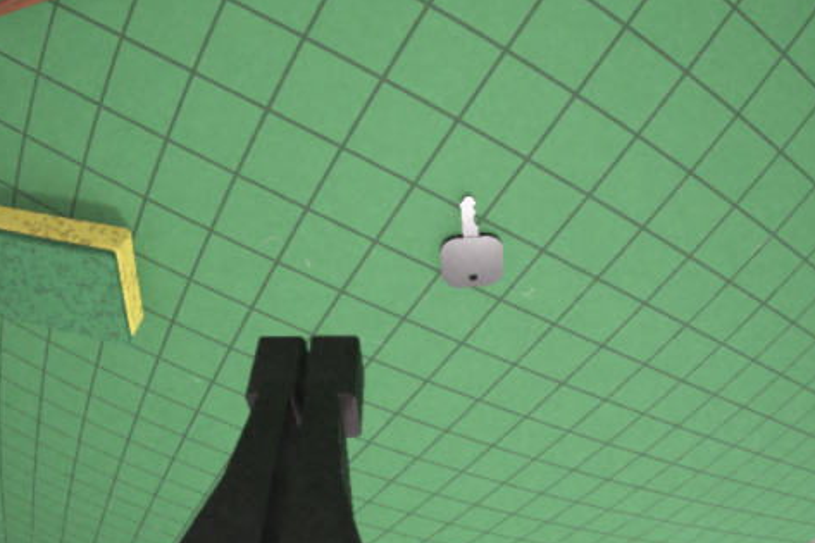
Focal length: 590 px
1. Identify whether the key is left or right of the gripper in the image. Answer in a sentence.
Relative to the end effector, the key falls on the right.
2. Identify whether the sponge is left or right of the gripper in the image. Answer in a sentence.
Relative to the end effector, the sponge falls on the left.
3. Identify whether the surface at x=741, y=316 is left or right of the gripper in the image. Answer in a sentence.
Relative to the end effector, the surface at x=741, y=316 falls on the right.
